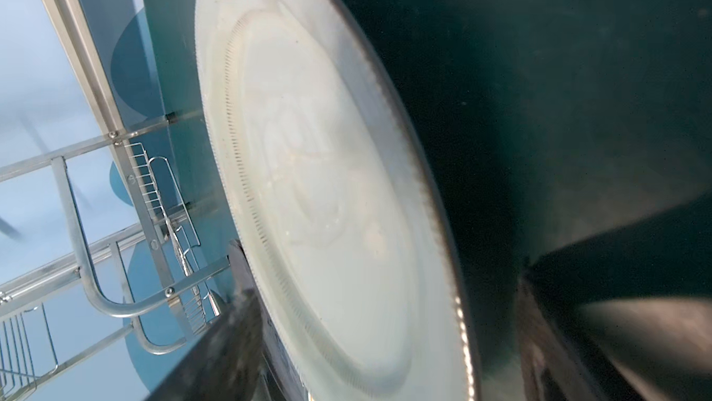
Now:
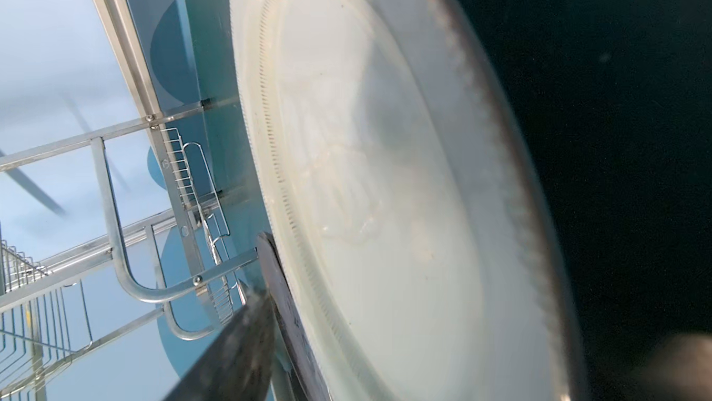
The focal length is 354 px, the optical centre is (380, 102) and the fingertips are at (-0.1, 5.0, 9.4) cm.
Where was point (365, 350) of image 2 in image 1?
[335, 339]
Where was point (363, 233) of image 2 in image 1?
[326, 235]
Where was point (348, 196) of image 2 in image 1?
[311, 201]
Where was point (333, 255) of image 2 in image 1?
[300, 259]
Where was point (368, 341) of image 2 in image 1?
[338, 331]
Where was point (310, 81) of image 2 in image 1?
[272, 98]
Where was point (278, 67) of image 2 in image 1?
[243, 91]
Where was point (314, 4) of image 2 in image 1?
[273, 40]
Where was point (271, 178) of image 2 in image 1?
[238, 193]
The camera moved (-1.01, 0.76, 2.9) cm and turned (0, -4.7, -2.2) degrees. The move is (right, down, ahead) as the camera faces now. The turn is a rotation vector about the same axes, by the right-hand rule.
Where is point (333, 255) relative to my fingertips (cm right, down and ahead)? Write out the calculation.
Same point in image 1: (300, 259)
Lens distortion: small
Without the rotation = (300, 259) rotated by (0, 4.7, 2.2) degrees = (324, 254)
Disparity in x = 324 - 333 = -9 px, too small to triangulate
Estimated depth ≈ 17.5 cm
Right of the camera ≈ -2.3 cm
Down from the camera ≈ 7.1 cm
From the fingertips = (right, down, depth) - fingertips = (-2.3, 7.1, 17.5) - (-0.1, 5.0, 9.4) = (-2.2, 2.1, 8.1) cm
Is that point where the fingertips would close? no
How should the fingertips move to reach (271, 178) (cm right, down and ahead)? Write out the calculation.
Same point in image 1: (238, 193)
Lens distortion: small
Without the rotation = (238, 193) rotated by (0, 4.7, 2.2) degrees = (267, 186)
Disparity in y = 186 - 178 = 8 px, too small to triangulate
Estimated depth ≈ 21.6 cm
Right of the camera ≈ -6.7 cm
Down from the camera ≈ 4.4 cm
From the fingertips = (right, down, depth) - fingertips = (-6.7, 4.4, 21.6) - (-0.1, 5.0, 9.4) = (-6.6, -0.6, 12.2) cm
Is that point where the fingertips would close? no
